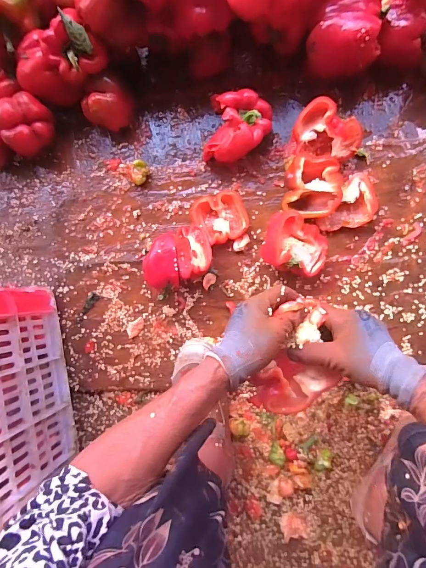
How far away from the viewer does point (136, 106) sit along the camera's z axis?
0.61 metres

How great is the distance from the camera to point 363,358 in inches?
14.28

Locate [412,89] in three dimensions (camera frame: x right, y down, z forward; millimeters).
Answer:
(319, -311, 548)

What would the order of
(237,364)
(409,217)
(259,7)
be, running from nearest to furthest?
(237,364) → (259,7) → (409,217)

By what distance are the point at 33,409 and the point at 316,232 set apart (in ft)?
1.64

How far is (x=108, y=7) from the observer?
484 mm

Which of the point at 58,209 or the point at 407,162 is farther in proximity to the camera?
the point at 58,209

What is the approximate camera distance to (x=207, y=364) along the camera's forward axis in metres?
0.36

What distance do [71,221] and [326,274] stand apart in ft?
1.51

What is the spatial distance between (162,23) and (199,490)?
64.5 cm

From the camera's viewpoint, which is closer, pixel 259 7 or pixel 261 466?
pixel 259 7

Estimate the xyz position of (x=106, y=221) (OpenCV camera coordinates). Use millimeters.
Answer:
(-193, -113, 617)

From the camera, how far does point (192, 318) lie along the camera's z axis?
57.9 centimetres

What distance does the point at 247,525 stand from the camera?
0.56m

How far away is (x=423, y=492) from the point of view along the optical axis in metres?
0.29

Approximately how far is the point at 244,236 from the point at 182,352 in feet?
0.70

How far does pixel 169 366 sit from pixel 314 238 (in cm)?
31.6

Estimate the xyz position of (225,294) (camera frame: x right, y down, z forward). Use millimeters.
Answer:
(20, 17, 575)

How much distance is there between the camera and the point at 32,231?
63.8 cm

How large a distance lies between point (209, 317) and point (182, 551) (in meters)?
0.36

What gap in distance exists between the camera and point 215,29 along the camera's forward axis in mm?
503

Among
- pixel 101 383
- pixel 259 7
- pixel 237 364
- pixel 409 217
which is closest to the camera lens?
pixel 237 364

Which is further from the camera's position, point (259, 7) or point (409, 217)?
point (409, 217)
